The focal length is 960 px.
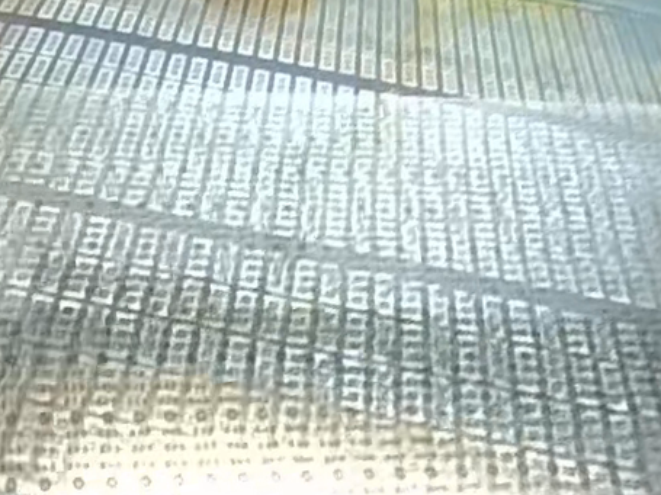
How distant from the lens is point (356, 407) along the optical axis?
1.077 feet

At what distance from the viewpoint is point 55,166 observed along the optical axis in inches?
15.22

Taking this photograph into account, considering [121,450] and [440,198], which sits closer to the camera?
[121,450]

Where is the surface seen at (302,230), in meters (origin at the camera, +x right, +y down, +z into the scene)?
(-0.013, -0.007, 0.391)

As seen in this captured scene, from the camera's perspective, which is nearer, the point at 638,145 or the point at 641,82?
the point at 638,145

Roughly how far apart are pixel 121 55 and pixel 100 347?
0.192 meters

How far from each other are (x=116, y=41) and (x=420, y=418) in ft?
0.828

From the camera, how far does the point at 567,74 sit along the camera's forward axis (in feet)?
1.783

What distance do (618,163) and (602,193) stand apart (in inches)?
1.16

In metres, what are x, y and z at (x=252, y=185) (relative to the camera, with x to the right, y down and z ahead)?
(-0.035, -0.026, 0.407)

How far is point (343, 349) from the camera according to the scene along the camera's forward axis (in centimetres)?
34.7

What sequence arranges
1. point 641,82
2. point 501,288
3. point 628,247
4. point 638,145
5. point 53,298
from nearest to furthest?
1. point 53,298
2. point 501,288
3. point 628,247
4. point 638,145
5. point 641,82

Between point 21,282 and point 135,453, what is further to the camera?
point 21,282

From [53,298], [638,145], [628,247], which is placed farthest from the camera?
[638,145]

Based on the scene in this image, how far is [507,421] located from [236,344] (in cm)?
9.5

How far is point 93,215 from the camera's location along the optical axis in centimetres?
36.9

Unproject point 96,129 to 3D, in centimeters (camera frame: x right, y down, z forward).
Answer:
(-10.3, -5.2, 41.2)

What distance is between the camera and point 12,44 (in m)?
0.449

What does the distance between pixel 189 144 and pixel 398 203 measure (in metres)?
0.093

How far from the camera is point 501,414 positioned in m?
0.342

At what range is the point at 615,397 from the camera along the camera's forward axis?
363 millimetres

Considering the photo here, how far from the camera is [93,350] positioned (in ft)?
1.041

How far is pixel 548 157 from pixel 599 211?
3.8 centimetres
